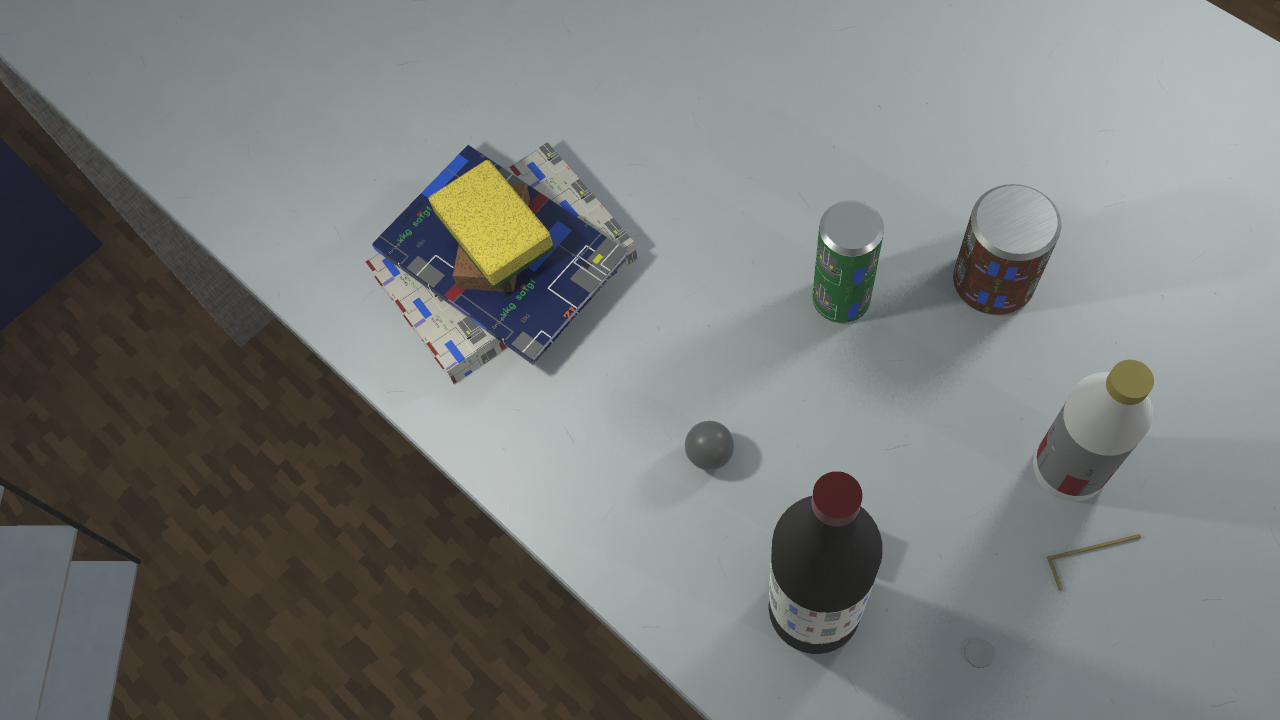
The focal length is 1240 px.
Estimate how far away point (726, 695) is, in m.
1.00
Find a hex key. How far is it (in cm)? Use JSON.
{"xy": [1084, 550], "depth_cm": 102.3}
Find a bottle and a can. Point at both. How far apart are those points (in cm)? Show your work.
Bottle: pixel (1095, 431), depth ≈ 92.1 cm
Can: pixel (846, 260), depth ≈ 101.8 cm
Offset in the image plane ≈ 21.6 cm
Depth offset = 101.8 − 92.1 = 9.7 cm
Distance = √(offset in the image plane² + depth offset²) = √(21.6² + 9.7²) = 23.7 cm
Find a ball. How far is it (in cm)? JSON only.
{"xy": [709, 445], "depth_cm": 104.7}
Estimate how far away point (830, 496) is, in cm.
75.1
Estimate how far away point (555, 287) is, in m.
1.12
